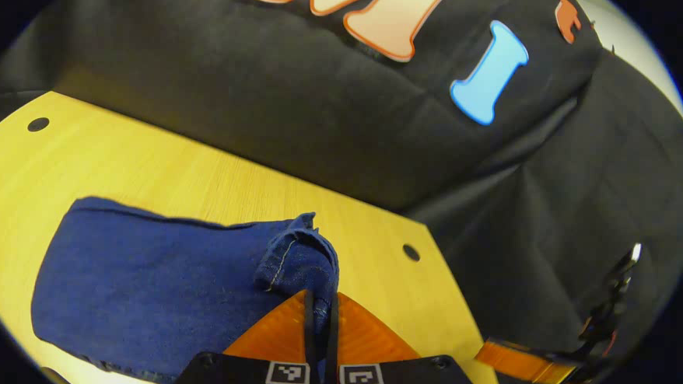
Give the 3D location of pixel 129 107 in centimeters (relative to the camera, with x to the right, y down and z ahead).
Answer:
(-43.7, -20.5, 34.8)

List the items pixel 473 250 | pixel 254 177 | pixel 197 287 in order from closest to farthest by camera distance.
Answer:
pixel 197 287 < pixel 254 177 < pixel 473 250

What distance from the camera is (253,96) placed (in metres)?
0.41

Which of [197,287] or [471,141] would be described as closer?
[197,287]

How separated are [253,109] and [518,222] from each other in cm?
75.2

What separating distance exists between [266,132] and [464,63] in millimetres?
435

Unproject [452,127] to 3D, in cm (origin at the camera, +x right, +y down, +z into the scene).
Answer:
(24.5, -16.2, 49.3)

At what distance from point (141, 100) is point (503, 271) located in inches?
41.30

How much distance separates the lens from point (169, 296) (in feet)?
0.54

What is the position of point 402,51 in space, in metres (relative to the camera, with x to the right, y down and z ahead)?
(0.112, -0.284, 0.369)

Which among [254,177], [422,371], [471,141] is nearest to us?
[422,371]

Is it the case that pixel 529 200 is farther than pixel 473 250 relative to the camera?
No

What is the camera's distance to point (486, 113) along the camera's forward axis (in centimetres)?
47.2

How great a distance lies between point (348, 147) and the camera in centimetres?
51.2

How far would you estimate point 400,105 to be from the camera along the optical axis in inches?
17.71

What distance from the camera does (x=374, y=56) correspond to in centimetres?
37.7

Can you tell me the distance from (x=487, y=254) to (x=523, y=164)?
1.076 feet

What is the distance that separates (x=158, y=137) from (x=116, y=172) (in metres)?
0.14

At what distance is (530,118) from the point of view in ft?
1.58

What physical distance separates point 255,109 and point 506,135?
58.8 centimetres

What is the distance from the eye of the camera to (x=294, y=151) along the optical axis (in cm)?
50.3

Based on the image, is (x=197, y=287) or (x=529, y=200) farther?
(x=529, y=200)

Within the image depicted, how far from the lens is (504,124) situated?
496mm
